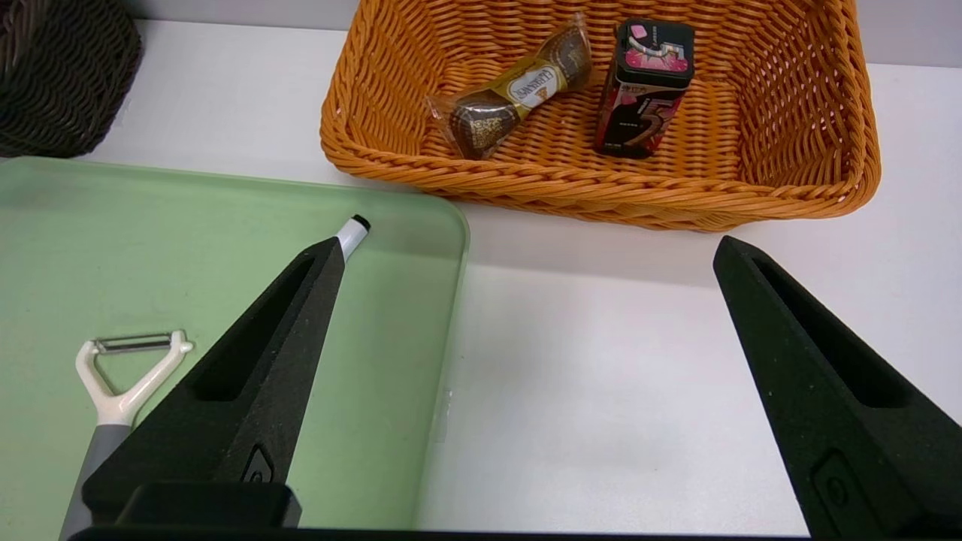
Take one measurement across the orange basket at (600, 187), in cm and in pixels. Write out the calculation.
Actual span ≈ 29.8 cm
Opposite edges: (321, 116), (875, 116)
Span in pixels = 875 − 321 = 554 px
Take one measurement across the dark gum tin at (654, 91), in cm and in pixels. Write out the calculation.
Actual span ≈ 4.5 cm
Opposite edges: (606, 81), (681, 97)
Span in pixels = √((681 − 606)² + (97 − 81)²) = 77 px
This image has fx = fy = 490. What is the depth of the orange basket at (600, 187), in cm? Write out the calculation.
Distance = focal length × actual span ÷ span in pixels = 490 × 29.8 ÷ 554 = 26.4 cm
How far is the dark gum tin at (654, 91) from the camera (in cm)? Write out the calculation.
Distance = focal length × actual span ÷ span in pixels = 490 × 4.5 ÷ 77 = 28.6 cm
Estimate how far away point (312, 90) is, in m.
0.40
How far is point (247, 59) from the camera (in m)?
0.42
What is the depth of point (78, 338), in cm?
32.2
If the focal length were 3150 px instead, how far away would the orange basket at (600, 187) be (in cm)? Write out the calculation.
Distance = focal length × actual span ÷ span in pixels = 3150 × 29.8 ÷ 554 = 169.4 cm
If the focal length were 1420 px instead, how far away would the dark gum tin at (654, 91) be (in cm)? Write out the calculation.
Distance = focal length × actual span ÷ span in pixels = 1420 × 4.5 ÷ 77 = 83.0 cm
